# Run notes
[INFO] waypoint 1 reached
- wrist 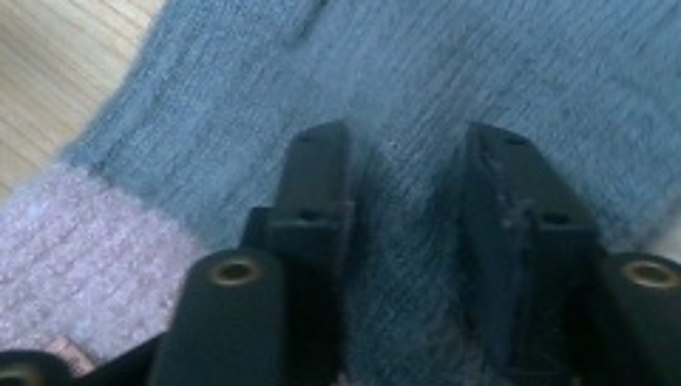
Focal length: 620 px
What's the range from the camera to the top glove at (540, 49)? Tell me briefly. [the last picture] That's 0.101 meters.
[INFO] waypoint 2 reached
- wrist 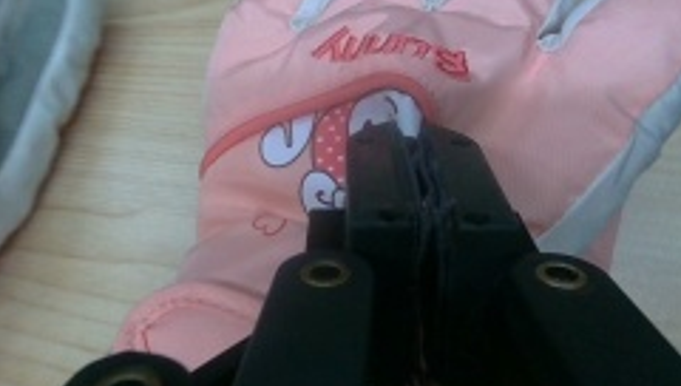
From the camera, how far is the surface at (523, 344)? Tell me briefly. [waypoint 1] It's 0.074 meters away.
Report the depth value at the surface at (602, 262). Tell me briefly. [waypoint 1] The surface at (602, 262) sits about 0.069 meters away.
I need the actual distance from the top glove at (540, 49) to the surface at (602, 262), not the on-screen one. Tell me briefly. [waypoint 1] Best guess: 0.045 meters.
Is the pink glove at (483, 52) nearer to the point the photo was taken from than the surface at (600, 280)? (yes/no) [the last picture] No
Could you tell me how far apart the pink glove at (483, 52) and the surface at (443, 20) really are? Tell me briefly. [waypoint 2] It's about 0.015 meters.
